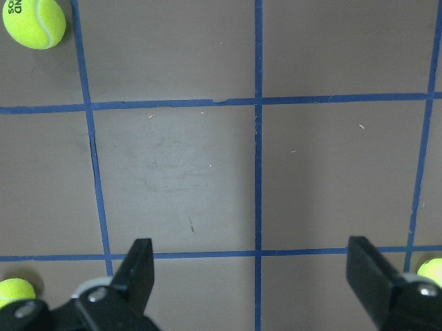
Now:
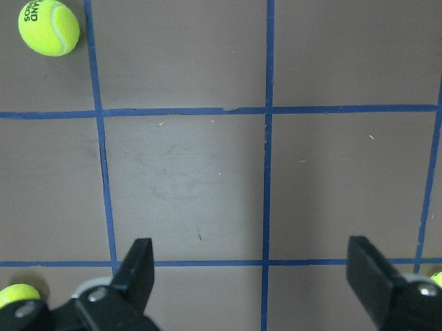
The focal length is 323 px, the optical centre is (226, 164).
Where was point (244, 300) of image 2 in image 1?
[237, 290]
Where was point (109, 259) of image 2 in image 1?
[102, 252]
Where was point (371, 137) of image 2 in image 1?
[362, 126]
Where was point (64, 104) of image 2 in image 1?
[52, 98]
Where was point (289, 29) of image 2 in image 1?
[278, 19]
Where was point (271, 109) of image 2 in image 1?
[260, 100]
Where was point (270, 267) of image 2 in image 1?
[263, 257]
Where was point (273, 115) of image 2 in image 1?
[263, 106]
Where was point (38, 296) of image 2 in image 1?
[33, 291]
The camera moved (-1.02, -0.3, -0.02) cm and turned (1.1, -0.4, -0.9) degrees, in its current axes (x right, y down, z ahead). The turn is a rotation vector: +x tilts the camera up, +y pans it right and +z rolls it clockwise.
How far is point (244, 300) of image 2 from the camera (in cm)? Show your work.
In image 1: (237, 290)
Lens distortion: small
Without the rotation = (237, 290) rotated by (-1.1, 0.4, 0.9) degrees = (237, 297)
Shift in x = 237 - 244 = -7 px, too small to triangulate
Depth ≈ 52.6 cm
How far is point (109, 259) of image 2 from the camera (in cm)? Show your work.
In image 1: (102, 252)
Lens distortion: small
Without the rotation = (102, 252) rotated by (-1.1, 0.4, 0.9) degrees = (103, 257)
Shift in x = 103 - 109 = -6 px, too small to triangulate
Depth ≈ 51.0 cm
